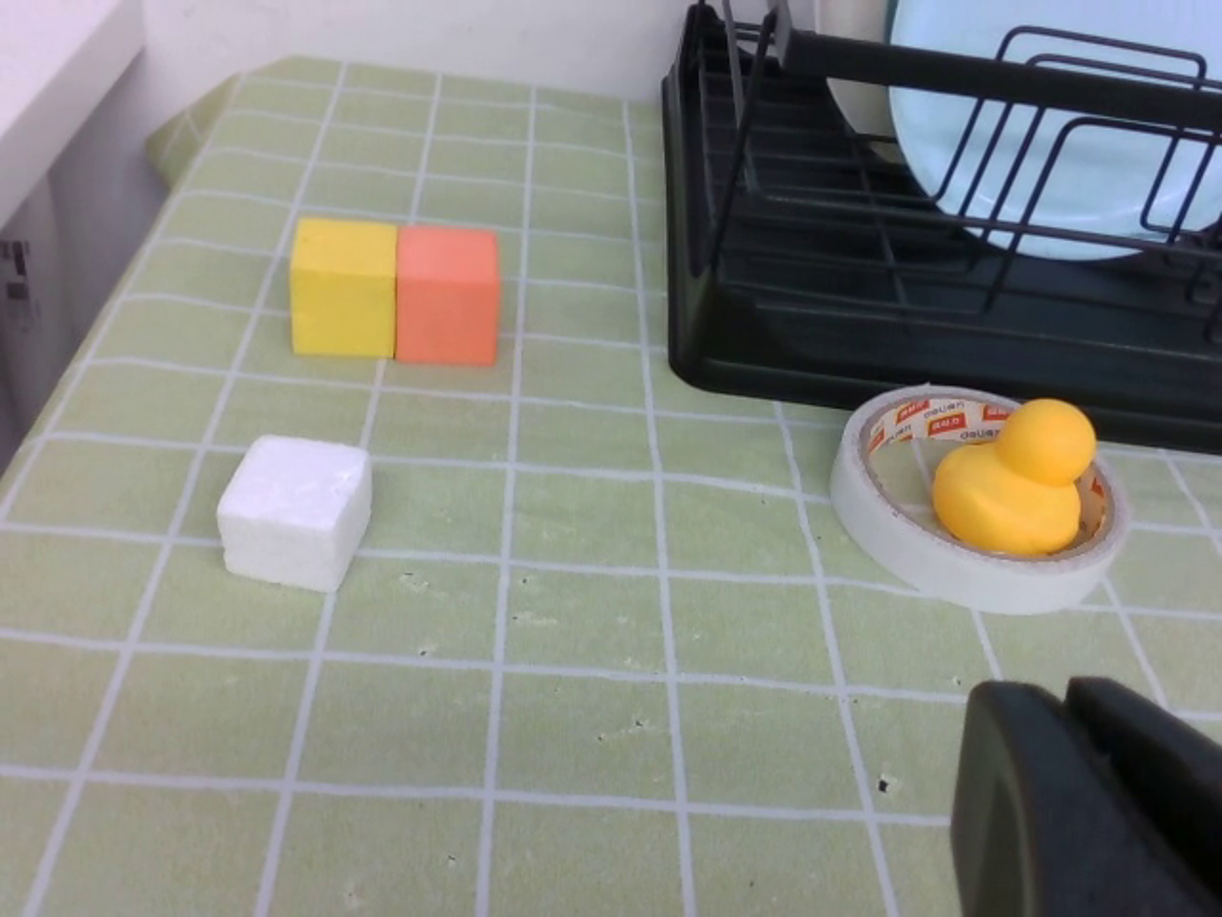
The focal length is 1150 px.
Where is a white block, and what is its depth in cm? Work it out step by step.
Location: (291, 507)
Opposite edges: (221, 497), (367, 525)
Size in pixels = √((367 − 221)² + (525 − 497)²) = 149 px
Real size ≈ 4.2 cm
Depth = focal length × real size / size in pixels = 1150 × 4.2 / 149 = 32.4 cm
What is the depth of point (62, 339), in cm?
66.4
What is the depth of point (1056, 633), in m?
0.35
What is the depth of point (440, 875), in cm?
26.7
